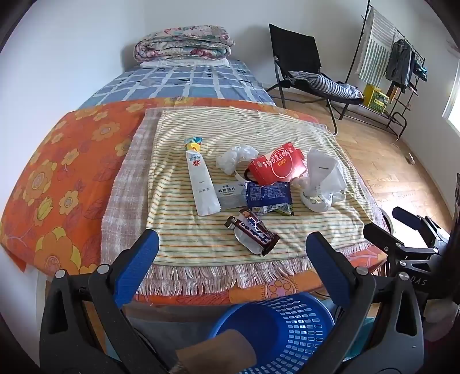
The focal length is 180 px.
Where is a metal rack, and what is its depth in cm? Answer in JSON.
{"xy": [374, 122], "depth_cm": 187.1}
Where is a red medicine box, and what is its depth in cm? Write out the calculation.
Pixel: (280, 165)
Opposite edges: (270, 151), (286, 181)
Span in pixels = sqrt((286 - 270)**2 + (181 - 151)**2) = 34 px
Actual span ~ 7.0 cm
Depth = focal length * actual span / span in pixels = 180 * 7.0 / 34 = 37.1 cm
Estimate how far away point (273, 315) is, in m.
0.401
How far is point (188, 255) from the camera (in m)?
0.248
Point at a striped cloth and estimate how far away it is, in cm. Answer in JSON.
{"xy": [190, 239], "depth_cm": 26.4}
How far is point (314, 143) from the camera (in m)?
0.507
